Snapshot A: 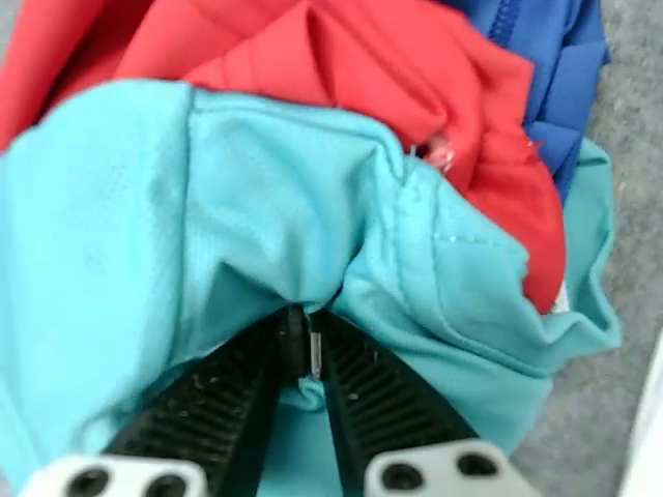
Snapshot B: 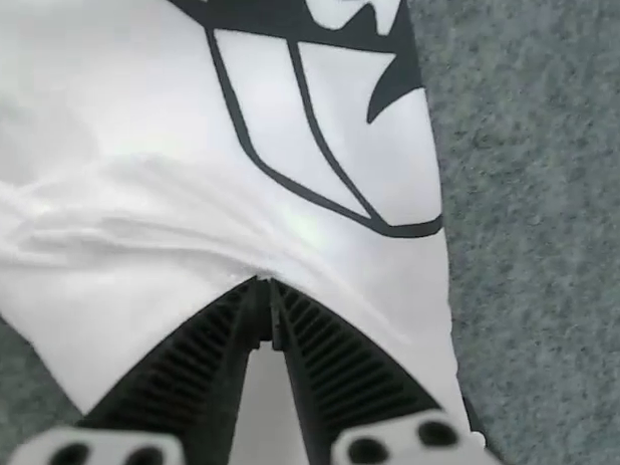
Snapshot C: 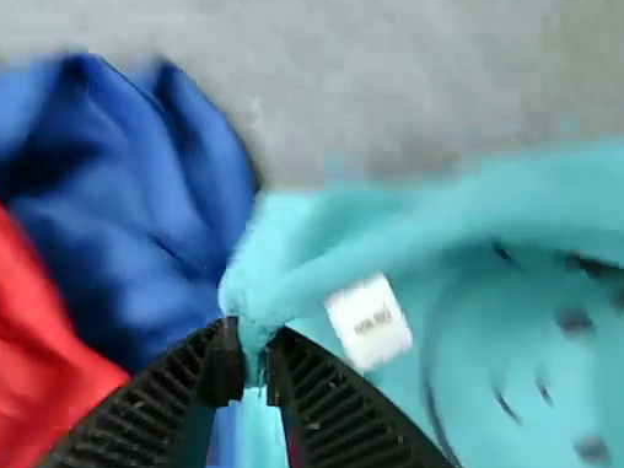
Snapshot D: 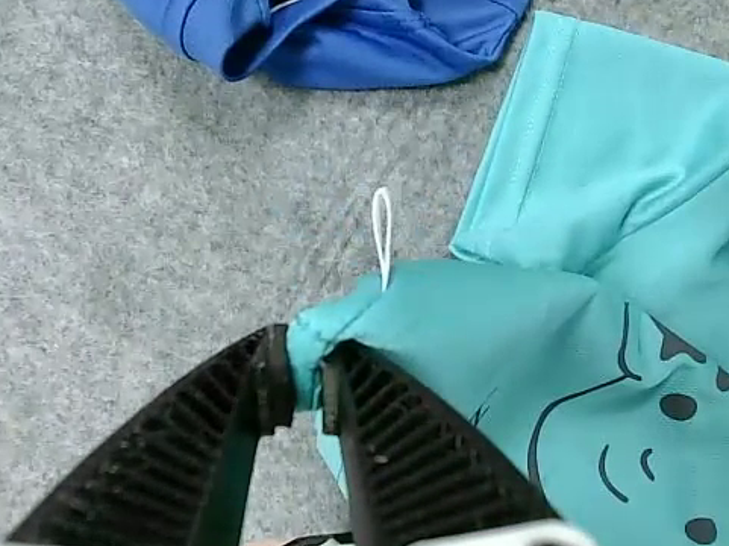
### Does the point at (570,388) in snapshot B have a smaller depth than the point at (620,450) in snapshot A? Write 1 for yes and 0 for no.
0

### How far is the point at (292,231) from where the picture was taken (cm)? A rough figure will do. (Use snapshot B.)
13 cm

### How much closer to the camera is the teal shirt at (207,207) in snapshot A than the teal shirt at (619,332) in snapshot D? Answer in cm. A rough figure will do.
13 cm

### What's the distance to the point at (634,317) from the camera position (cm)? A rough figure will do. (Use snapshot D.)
24 cm

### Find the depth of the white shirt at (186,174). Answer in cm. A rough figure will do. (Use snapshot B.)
12 cm

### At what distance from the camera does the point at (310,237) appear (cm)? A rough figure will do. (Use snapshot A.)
12 cm

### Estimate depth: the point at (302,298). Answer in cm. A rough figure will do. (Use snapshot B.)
12 cm

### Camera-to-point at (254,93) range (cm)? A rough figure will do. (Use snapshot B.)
12 cm

